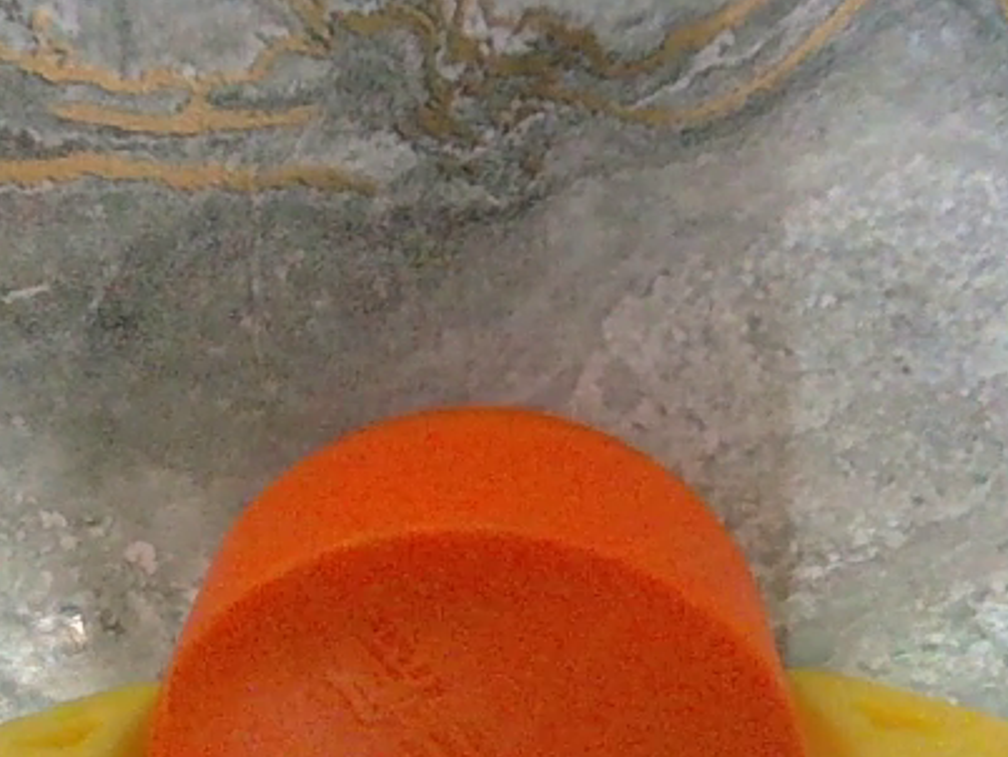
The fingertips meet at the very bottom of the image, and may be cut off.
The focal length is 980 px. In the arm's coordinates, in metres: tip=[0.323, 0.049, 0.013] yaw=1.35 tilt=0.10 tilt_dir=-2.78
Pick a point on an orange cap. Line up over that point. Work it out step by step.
Orange cap: pixel (477, 713)
Where the gripper would land: (478, 722)
Offset right in the picture ~ 0.001 m
Offset up in the picture ~ 0.015 m
Picture right, in the arm's axes = (cos(yaw), sin(yaw)) = (cos(1.35), sin(1.35)) = (0.219, 0.976)
Picture up, in the arm's axes = (-sin(yaw), cos(yaw)) = (-0.976, 0.219)
Move = offset right * picture right + offset up * picture up = 0.001 * (0.219, 0.976) + 0.015 * (-0.976, 0.219) = (-0.014, 0.004) m
Goal = tip + move = (0.323, 0.049) + (-0.014, 0.004) = (0.309, 0.053) m
Distance to move = sqrt((-0.014)**2 + 0.004**2) = 0.015 m
Lined up before the move (within 0.02 m)? 0.015 < 0.02, so yes
